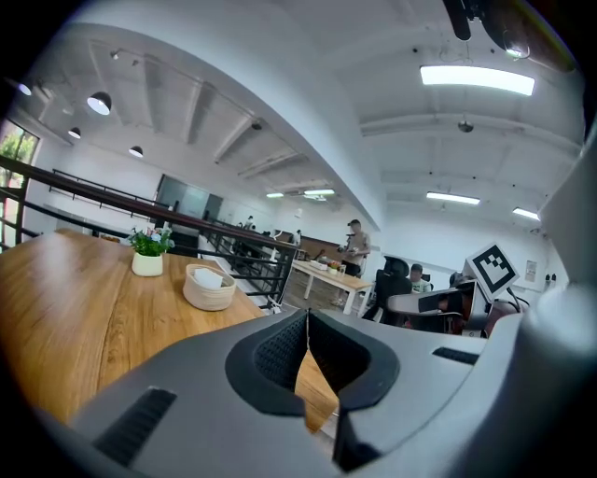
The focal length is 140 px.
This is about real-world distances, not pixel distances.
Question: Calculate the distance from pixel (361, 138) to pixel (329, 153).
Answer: About 4.4 ft, straight-line.

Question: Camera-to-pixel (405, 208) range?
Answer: Maybe 13.4 ft.

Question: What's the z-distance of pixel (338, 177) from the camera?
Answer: I'd estimate 6.8 ft.

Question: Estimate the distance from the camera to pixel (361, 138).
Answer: 7.9 ft.

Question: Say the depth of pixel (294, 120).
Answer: 4.1 ft, roughly.

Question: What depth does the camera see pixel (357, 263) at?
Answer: Close to 9.6 ft.

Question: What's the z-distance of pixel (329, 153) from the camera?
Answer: I'd estimate 5.8 ft.

